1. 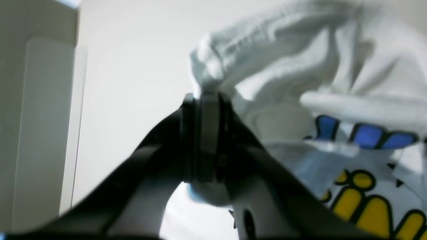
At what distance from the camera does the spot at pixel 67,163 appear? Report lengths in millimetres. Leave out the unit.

561

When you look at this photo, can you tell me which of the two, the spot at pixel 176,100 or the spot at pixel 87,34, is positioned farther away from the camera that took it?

spot at pixel 87,34

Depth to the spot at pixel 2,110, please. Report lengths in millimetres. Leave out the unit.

441

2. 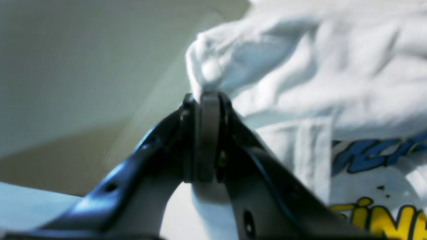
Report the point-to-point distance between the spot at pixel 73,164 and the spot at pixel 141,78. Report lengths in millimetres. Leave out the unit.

283

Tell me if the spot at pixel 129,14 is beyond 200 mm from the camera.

yes

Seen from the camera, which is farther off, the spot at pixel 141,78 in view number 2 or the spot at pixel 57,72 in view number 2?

spot at pixel 141,78 in view number 2

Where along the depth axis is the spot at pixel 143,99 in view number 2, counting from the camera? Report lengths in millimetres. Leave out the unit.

568

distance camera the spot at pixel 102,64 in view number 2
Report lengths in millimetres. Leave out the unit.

471

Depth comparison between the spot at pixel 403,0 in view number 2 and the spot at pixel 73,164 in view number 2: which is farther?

spot at pixel 73,164 in view number 2

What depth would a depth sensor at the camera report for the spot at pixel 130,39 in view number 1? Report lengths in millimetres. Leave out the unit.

458

